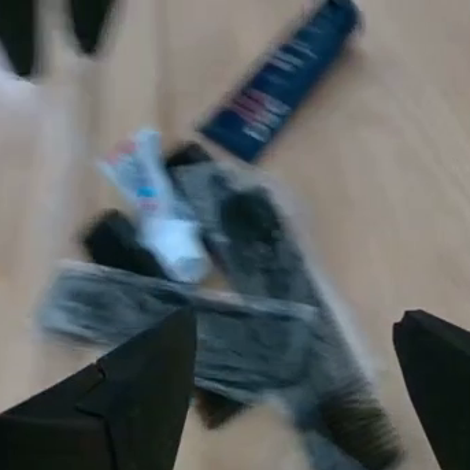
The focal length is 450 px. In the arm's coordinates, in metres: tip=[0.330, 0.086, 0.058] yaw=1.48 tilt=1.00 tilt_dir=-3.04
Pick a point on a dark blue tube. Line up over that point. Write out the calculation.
Dark blue tube: at (284, 71)
Where the gripper would land: (329, 394)
Gap right in the picture ≈ -0.005 m
Gap up in the picture ≈ 0.162 m
Picture right, in the arm's axes = (cos(yaw), sin(yaw)) = (cos(1.48), sin(1.48)) = (0.091, 0.996)
Picture up, in the arm's axes = (-sin(yaw), cos(yaw)) = (-0.996, 0.091)
Move = gap right * picture right + gap up * picture up = -0.005 * (0.091, 0.996) + 0.162 * (-0.996, 0.091) = (-0.162, 0.010) m
Target = tip + move = (0.330, 0.086) + (-0.162, 0.010) = (0.168, 0.096) m
Distance to move = sqrt((-0.162)^2 + 0.010^2) = 0.162 m
Lined up before the move (within 0.02 m)? 0.162 >= 0.02, so no
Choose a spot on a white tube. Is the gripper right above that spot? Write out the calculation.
White tube: at (151, 204)
Where the gripper would land: (329, 394)
Gap right in the picture ≈ -0.070 m
Gap up in the picture ≈ 0.088 m
Picture right, in the arm's axes = (cos(yaw), sin(yaw)) = (cos(1.48), sin(1.48)) = (0.091, 0.996)
Picture up, in the arm's axes = (-sin(yaw), cos(yaw)) = (-0.996, 0.091)
Move = gap right * picture right + gap up * picture up = -0.070 * (0.091, 0.996) + 0.088 * (-0.996, 0.091) = (-0.094, -0.062) m
Target = tip + move = (0.330, 0.086) + (-0.094, -0.062) = (0.236, 0.024) m
Distance to move = sqrt((-0.094)^2 + (-0.062)^2) = 0.113 m
Lined up (within 0.02 m)? 0.113 >= 0.02, so no
